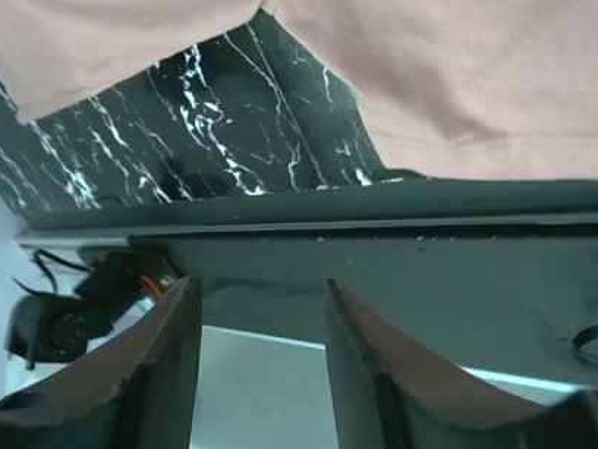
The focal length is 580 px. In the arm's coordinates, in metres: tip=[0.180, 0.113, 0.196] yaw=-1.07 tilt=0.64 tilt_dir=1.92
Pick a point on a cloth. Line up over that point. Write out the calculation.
Cloth: at (518, 11)
Going straight down, the gripper lands at: (508, 22)
Gap right in the image ≈ 0.002 m
Gap up in the image ≈ 0.007 m
Image right, in the arm's axes = (cos(yaw), sin(yaw)) = (cos(-1.07), sin(-1.07)) = (0.480, -0.877)
Image up, in the arm's axes = (-sin(yaw), cos(yaw)) = (0.877, 0.480)
Move = gap right × image right + gap up × image up = 0.002 × (0.480, -0.877) + 0.007 × (0.877, 0.480) = (0.007, 0.002) m
Goal = tip + move = (0.180, 0.113) + (0.007, 0.002) = (0.187, 0.115) m
Distance to move = √(0.007² + 0.002²) = 0.007 m
Lined up before moving (within 0.02 m)? 0.007 < 0.02, so yes
